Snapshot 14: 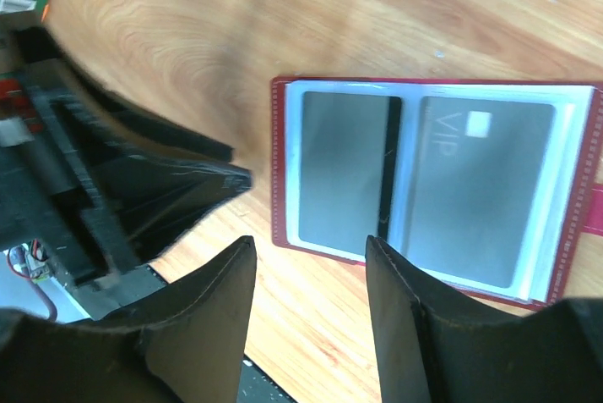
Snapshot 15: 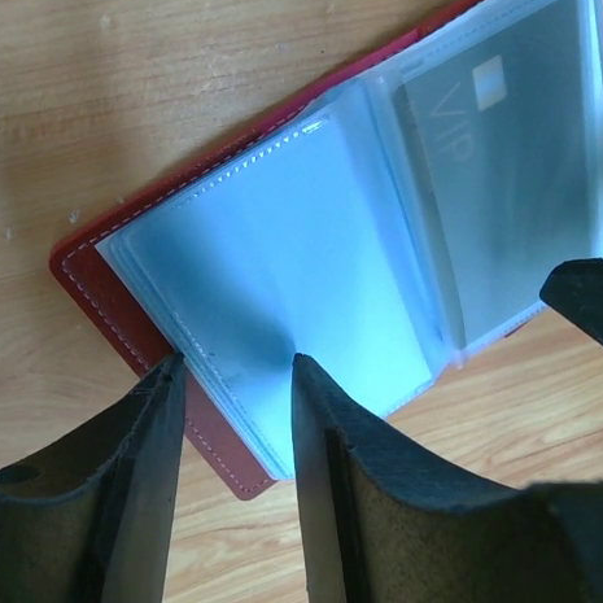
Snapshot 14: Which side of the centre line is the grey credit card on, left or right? right
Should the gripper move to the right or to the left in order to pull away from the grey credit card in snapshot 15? left
